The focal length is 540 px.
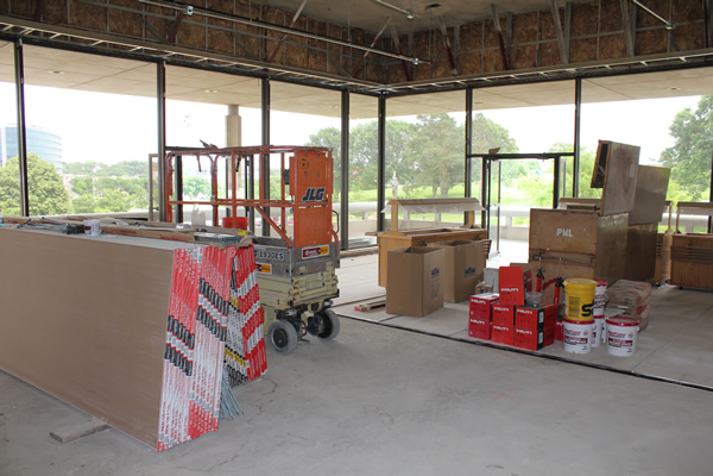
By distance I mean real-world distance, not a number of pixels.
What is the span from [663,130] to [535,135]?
2.23 meters

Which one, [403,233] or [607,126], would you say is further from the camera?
[607,126]

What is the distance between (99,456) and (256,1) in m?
8.03

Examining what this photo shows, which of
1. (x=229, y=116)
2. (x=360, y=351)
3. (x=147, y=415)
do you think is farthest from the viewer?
(x=229, y=116)

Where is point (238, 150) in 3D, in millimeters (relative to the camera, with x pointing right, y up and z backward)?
(-1284, 949, -5898)

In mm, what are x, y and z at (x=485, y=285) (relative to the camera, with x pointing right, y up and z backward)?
(1661, -605, -6996)

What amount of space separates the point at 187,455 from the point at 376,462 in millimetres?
1174

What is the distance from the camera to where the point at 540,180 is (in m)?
11.1

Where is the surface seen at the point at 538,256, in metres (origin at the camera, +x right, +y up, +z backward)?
(2.25, -0.23, -6.70)

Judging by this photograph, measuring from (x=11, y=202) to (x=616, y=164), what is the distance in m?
7.89

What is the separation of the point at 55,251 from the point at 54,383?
1038 millimetres

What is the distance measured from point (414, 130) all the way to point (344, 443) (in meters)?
10.1

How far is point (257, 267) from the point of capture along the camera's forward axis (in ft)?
18.4

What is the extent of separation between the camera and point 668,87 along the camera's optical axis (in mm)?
9734

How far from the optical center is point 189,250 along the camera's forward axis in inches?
141

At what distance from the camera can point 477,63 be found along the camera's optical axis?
1071 cm

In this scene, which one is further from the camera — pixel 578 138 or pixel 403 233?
pixel 578 138

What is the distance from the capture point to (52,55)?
25.0 feet

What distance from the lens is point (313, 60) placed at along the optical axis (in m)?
10.6

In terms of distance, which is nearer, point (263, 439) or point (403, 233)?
point (263, 439)

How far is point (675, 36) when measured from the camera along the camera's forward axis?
28.8 feet

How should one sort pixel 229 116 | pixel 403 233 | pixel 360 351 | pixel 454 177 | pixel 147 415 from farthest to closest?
pixel 454 177
pixel 229 116
pixel 403 233
pixel 360 351
pixel 147 415

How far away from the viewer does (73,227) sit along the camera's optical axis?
4473mm
